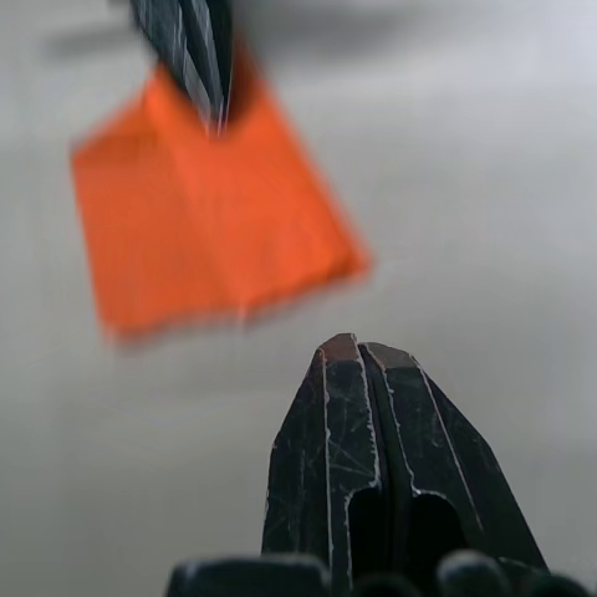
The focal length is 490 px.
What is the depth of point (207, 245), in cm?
13.3
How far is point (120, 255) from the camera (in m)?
0.131
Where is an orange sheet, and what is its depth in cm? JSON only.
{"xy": [204, 226], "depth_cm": 13.7}
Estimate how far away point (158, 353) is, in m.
0.116
